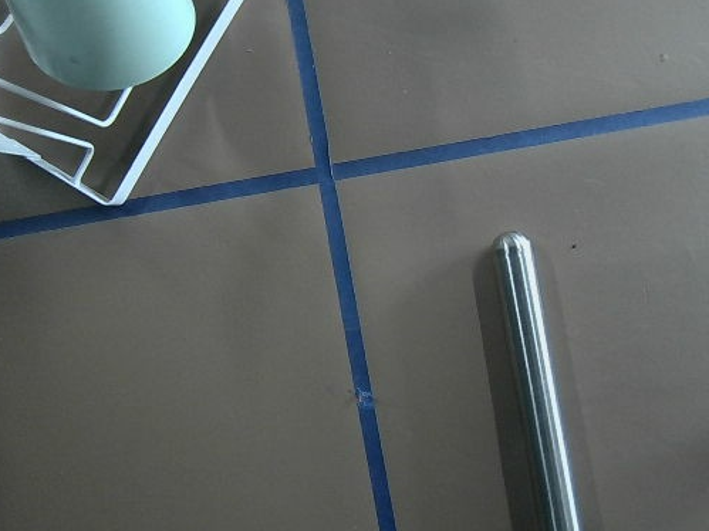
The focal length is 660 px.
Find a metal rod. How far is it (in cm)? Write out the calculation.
Pixel: (560, 521)
Edges: (519, 390), (554, 384)
Span in the image = √((554 − 519)² + (390 − 384)²) = 36 px
Actual span ≈ 2.0 cm
Depth = focal length × actual span / span in the image = 660 × 2.0 / 36 = 36.7 cm
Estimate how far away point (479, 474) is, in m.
0.39
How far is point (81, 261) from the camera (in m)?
0.39
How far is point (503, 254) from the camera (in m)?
0.37
